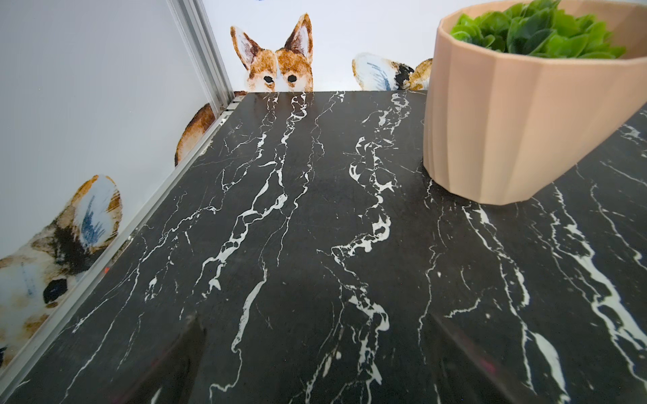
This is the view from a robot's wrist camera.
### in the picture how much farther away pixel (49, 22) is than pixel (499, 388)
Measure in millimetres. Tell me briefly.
Something like 156 mm.

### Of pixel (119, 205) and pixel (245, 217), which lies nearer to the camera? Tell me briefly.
Looks like pixel (245, 217).

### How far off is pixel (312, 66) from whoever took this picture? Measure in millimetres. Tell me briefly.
Approximately 403 mm.

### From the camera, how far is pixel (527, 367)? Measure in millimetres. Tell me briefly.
It's about 133 mm away.

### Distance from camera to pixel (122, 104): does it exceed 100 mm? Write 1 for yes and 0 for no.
1

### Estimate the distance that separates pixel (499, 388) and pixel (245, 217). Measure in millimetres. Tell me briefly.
The distance is about 211 mm.

